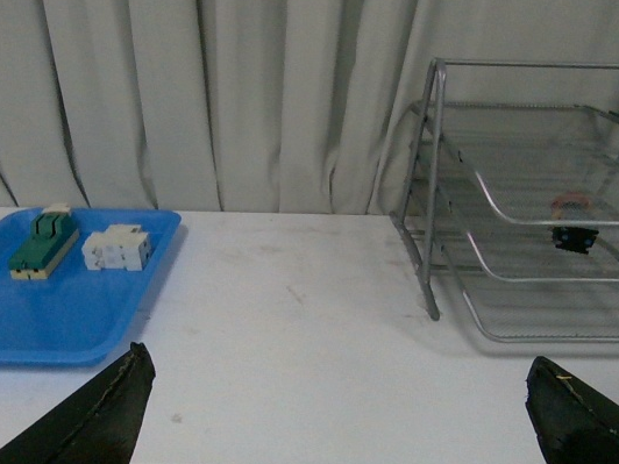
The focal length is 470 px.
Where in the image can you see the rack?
[535, 201]

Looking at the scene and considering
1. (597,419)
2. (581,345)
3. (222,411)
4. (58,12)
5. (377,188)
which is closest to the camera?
(597,419)

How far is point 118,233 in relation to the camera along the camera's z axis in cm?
59.9

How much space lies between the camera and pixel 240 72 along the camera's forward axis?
63.4 centimetres

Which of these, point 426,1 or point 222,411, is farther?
point 426,1

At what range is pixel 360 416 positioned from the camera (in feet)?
1.34

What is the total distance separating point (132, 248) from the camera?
57.4 centimetres

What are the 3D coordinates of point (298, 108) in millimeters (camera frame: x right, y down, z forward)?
(-16, -172, 658)

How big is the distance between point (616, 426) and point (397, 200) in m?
0.69

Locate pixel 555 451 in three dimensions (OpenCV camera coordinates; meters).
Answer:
(0.047, 0.042, 0.089)

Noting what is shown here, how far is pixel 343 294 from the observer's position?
57.4cm

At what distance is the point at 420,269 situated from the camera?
605mm

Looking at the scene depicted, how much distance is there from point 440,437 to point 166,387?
25.2cm

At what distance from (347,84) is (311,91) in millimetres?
53

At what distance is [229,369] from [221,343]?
0.04 meters

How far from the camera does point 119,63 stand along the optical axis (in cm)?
61.1

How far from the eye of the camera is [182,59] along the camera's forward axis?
24.29 inches

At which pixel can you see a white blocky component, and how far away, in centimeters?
[118,249], 57.5 centimeters

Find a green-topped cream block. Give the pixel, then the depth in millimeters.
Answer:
[42, 244], 584 millimeters
